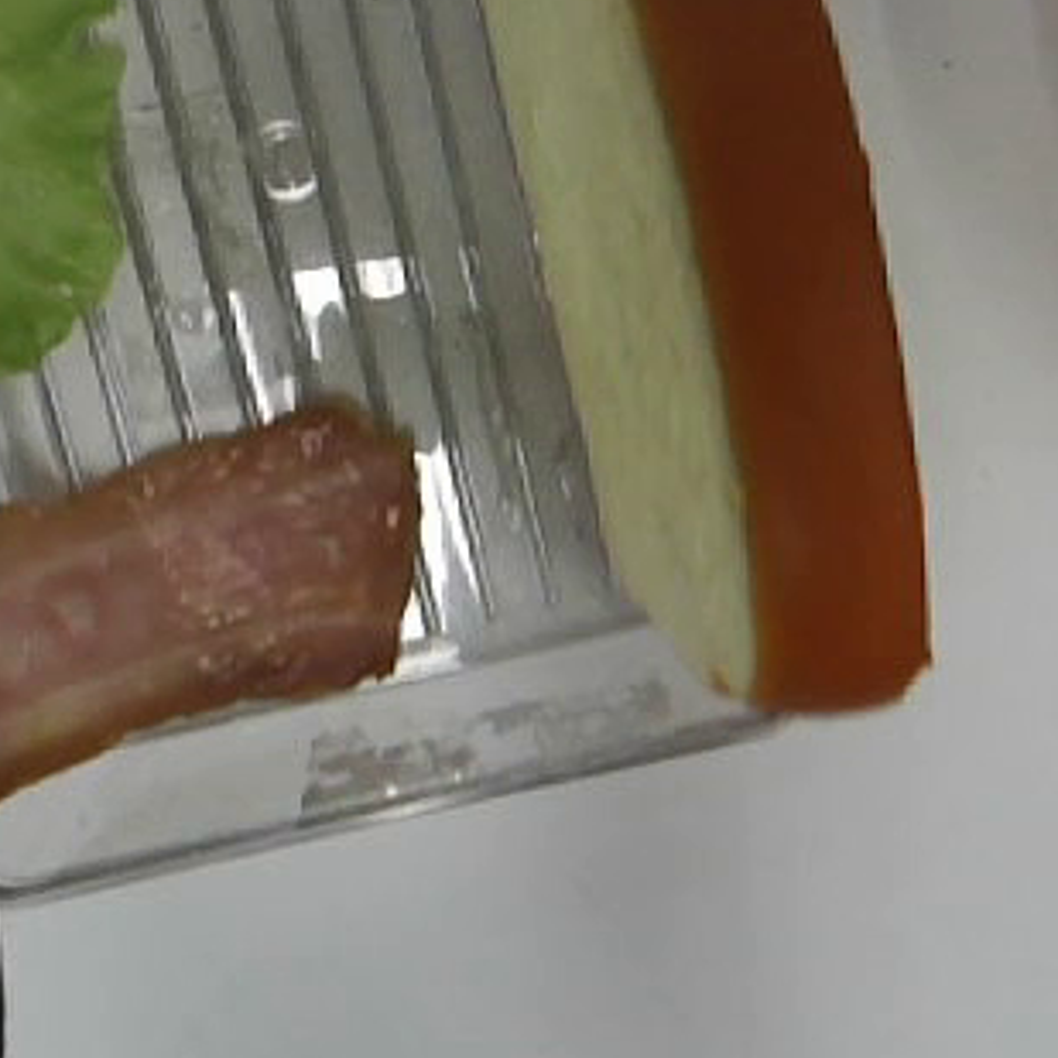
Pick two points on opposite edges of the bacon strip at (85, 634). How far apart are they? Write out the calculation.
True size ~ 4.2 cm
Edge pixels: (39, 504), (121, 736)
Size in the image = sqrt((121 - 39)**2 + (736 - 504)**2) = 246 px
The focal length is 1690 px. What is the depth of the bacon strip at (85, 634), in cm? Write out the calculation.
Distance from the camera = focal length * true size / size in the image = 1690 * 4.2 / 246 = 28.9 cm
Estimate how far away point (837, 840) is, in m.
0.320
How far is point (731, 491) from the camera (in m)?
0.173
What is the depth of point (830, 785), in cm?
31.8
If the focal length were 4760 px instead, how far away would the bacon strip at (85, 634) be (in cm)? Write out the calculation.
Distance from the camera = focal length * true size / size in the image = 4760 * 4.2 / 246 = 81.3 cm
